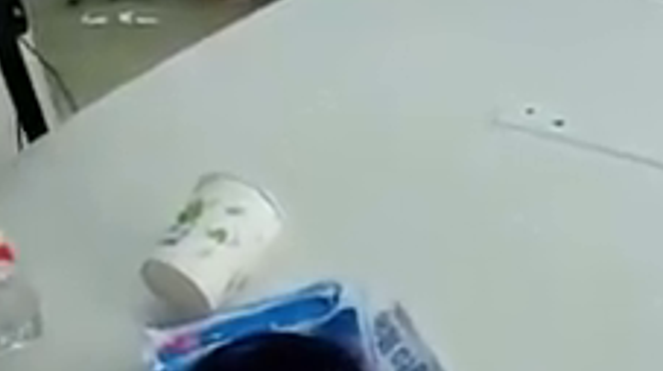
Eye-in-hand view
### The paper cup @ 226,229 width?
A: 4.0 cm
B: 5.9 cm
B

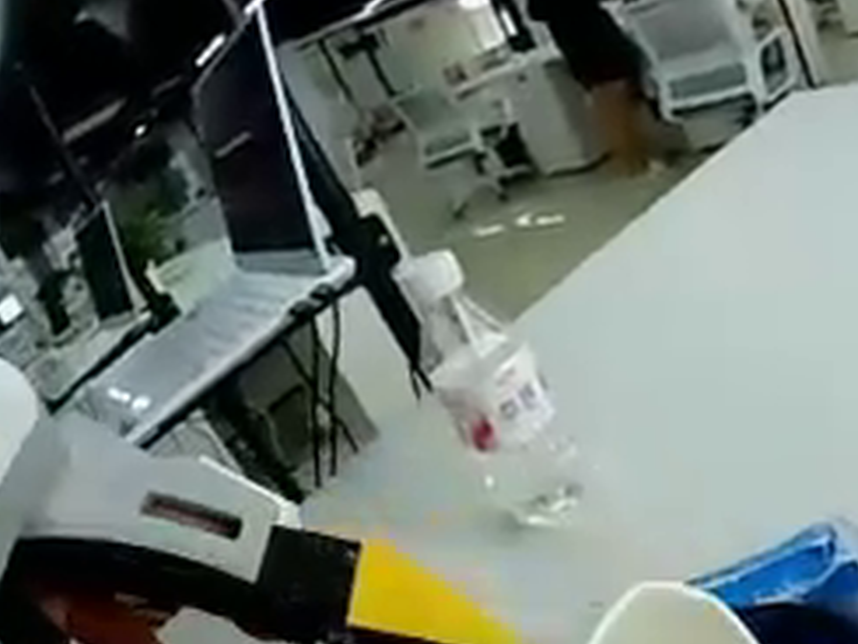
### The bottle @ 485,376 width?
A: 8.7 cm
B: 5.9 cm
B

